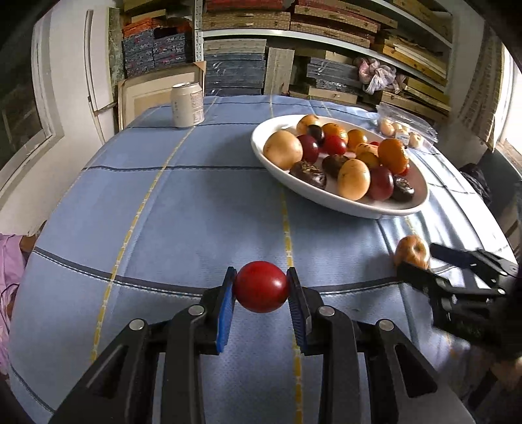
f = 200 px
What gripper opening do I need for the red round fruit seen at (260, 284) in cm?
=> Approx. 3.0 cm.
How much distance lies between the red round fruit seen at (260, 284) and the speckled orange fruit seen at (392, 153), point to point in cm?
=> Approx. 21.2 cm.
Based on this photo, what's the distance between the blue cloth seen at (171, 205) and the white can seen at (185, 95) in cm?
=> Approx. 23.5 cm.
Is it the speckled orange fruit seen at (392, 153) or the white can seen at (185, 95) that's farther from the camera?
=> The white can.
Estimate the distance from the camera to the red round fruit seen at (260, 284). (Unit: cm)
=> Approx. 9.9 cm.
